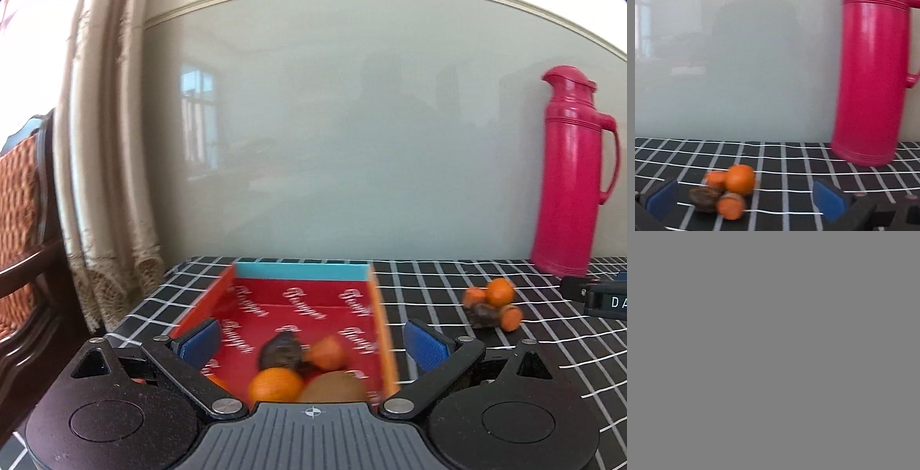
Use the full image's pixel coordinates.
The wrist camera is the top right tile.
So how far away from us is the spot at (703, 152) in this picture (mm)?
413 millimetres

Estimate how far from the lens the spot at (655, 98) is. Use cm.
47.1 centimetres

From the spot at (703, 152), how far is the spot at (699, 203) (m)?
0.175 metres

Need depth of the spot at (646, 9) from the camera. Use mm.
414 millimetres

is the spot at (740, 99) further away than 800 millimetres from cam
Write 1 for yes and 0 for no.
0

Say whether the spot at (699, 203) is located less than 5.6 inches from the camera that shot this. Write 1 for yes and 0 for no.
0

